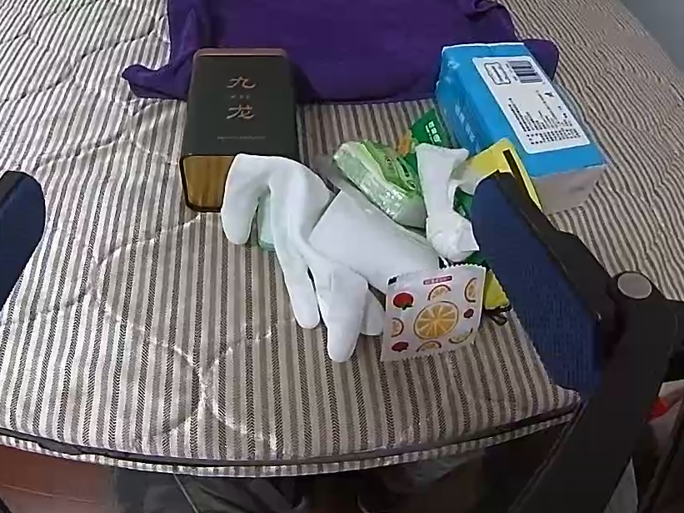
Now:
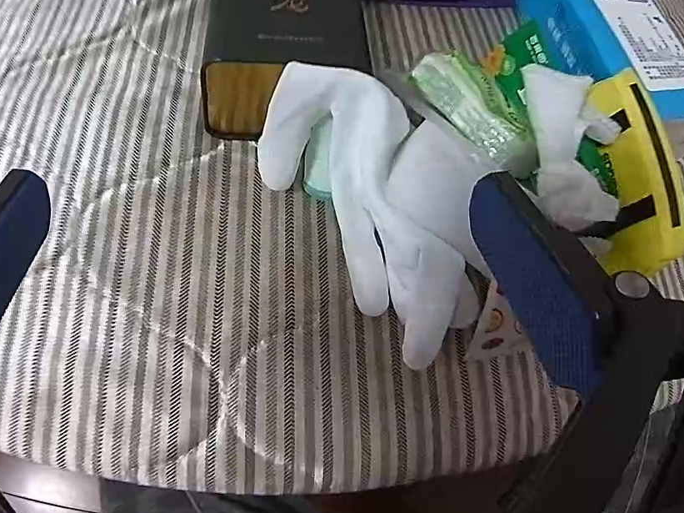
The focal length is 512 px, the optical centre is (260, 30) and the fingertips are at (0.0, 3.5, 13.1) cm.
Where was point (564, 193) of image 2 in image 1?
[444, 234]
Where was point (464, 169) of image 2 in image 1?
[367, 222]
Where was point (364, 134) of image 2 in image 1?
[292, 202]
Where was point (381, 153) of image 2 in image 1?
[305, 215]
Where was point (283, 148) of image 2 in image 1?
[238, 214]
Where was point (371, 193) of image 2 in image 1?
[299, 242]
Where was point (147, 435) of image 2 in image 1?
[148, 415]
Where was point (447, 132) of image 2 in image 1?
[356, 197]
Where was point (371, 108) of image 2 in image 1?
[296, 184]
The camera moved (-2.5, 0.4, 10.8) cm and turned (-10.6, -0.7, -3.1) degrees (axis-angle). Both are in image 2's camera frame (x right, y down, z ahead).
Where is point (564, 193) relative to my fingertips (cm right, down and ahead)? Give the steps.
In image 1: (444, 234)
Lens distortion: too large to triangulate
Depth ≈ 19.2 cm
Right of the camera ≈ 13.7 cm
Down from the camera ≈ 7.3 cm
Offset = (right, down, depth) − fingertips = (13.7, 7.3, 19.2) − (0.0, 3.5, 13.1) = (13.7, 3.8, 6.1) cm
Between the fingers? no
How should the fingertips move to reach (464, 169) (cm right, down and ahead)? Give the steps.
In image 1: (367, 222)
Lens distortion: too large to triangulate
Depth ≈ 19.7 cm
Right of the camera ≈ 8.6 cm
Down from the camera ≈ 5.8 cm
Offset = (right, down, depth) − fingertips = (8.6, 5.8, 19.7) − (0.0, 3.5, 13.1) = (8.6, 2.3, 6.6) cm
Between the fingers? no
